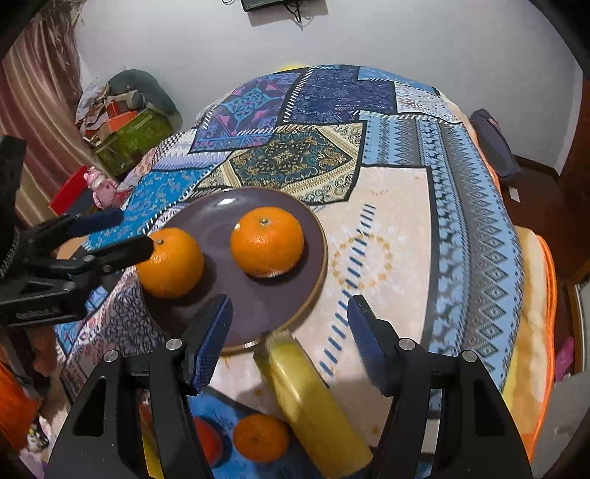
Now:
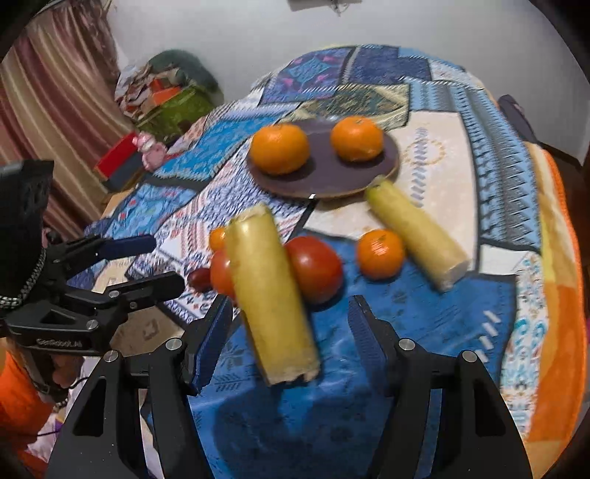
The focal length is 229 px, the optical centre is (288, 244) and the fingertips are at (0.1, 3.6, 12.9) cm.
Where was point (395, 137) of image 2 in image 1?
[327, 226]
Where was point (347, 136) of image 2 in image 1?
[250, 248]
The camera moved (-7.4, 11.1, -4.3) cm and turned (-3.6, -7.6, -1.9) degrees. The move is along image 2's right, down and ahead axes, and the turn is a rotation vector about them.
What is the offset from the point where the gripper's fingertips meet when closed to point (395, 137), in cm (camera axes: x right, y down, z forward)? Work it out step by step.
Same point in image 1: (327, 226)
Lens distortion: too large to triangulate
Depth by eye ≈ 25.9 cm
Right of the camera ≈ 14.5 cm
Down from the camera ≈ -14.3 cm
From the fingertips = (right, down, depth) − fingertips = (14.5, -14.3, 25.9) − (0.1, 3.6, 12.9) = (14.4, -17.9, 13.0) cm
Between the fingers? no
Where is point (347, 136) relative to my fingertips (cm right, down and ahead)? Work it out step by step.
Same point in image 1: (250, 248)
Lens distortion: too large to triangulate
Depth by eye ≈ 22.4 cm
Right of the camera ≈ 6.6 cm
Down from the camera ≈ -11.9 cm
From the fingertips = (right, down, depth) − fingertips = (6.6, -11.9, 22.4) − (0.1, 3.6, 12.9) = (6.5, -15.5, 9.5) cm
Between the fingers? no
